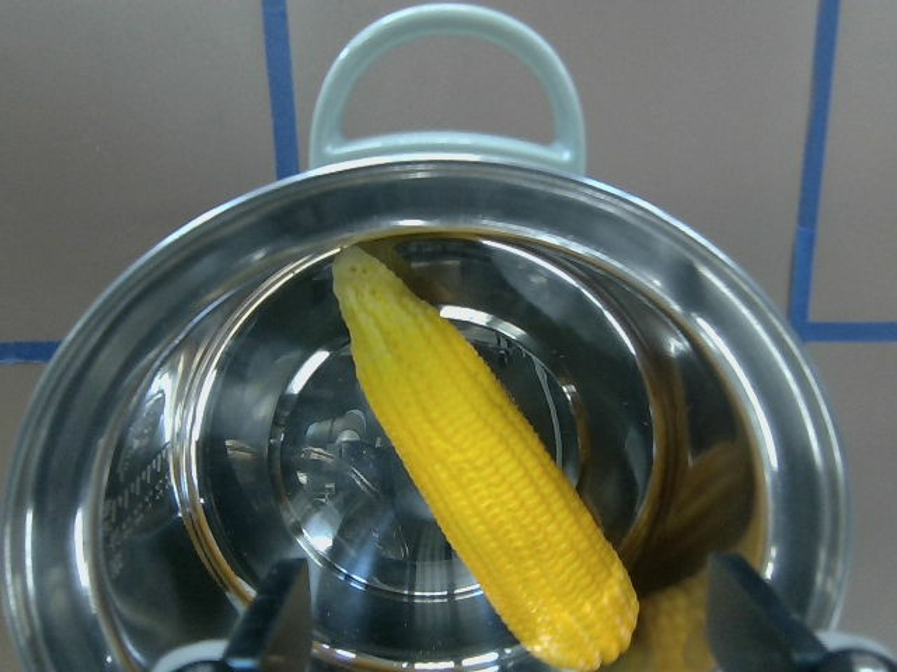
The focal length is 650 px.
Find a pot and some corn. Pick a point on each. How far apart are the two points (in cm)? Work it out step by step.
Pot: pixel (203, 444), depth ≈ 25.5 cm
Corn: pixel (512, 517), depth ≈ 22.3 cm
Offset in the image plane ≈ 12.0 cm
Depth offset = 25.5 − 22.3 = 3.2 cm
Straight-line distance = √(offset in the image plane² + depth offset²) = √(12.0² + 3.2²) = 12.4 cm
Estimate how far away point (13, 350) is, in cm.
29.1
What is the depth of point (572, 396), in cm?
27.6
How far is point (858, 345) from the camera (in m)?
0.318
